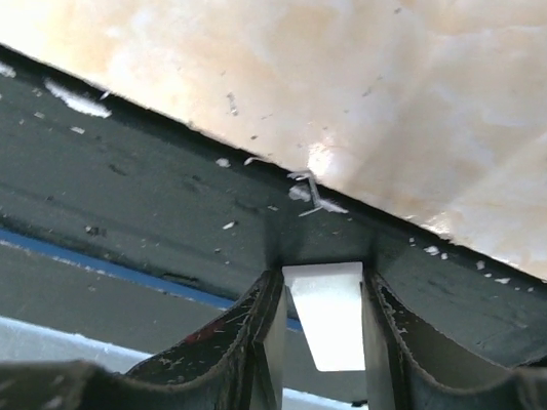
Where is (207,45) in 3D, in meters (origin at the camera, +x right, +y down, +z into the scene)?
(-0.014, -0.034, 0.098)

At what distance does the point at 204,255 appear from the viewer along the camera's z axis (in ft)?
0.488

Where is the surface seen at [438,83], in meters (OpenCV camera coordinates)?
(0.036, -0.027, 0.094)

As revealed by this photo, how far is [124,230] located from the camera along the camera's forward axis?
5.70 inches

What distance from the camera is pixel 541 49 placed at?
3.35 inches

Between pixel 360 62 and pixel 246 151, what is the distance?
0.038 meters

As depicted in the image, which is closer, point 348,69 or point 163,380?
point 163,380

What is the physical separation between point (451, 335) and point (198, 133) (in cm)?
12.4

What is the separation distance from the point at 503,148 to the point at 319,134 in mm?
46

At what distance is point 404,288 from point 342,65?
85 millimetres

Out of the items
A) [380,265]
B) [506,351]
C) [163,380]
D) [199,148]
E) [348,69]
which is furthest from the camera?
[506,351]

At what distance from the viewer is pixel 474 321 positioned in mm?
158

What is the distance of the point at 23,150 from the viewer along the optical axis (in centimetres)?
12.6

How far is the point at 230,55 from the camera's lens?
0.322ft

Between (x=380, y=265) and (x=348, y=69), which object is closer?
(x=348, y=69)

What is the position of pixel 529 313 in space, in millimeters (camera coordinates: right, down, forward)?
(93, 40, 150)

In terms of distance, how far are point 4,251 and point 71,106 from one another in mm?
66

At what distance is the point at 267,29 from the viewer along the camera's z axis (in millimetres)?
92

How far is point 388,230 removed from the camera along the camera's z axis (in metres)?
0.130

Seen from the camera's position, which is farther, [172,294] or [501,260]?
[172,294]

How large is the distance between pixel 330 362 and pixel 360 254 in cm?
6.1

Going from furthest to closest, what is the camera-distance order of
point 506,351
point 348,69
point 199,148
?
point 506,351 → point 199,148 → point 348,69

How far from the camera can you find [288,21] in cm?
9.0
